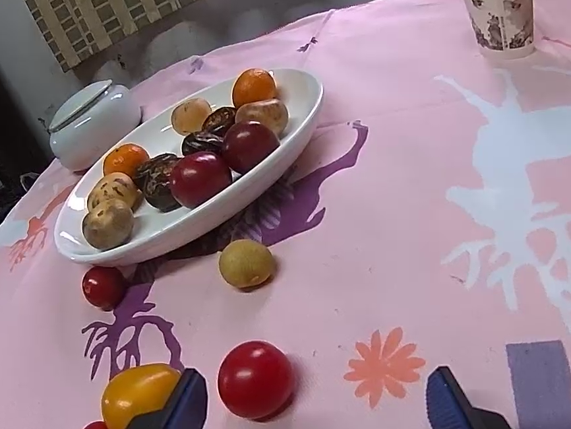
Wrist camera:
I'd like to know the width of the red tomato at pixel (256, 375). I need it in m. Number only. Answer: 0.030
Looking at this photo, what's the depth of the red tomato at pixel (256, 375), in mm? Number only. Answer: 152
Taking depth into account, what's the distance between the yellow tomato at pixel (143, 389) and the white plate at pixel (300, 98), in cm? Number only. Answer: 25.8
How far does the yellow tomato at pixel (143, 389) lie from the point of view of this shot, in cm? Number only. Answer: 15.8
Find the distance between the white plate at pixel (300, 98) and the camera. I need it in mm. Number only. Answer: 316
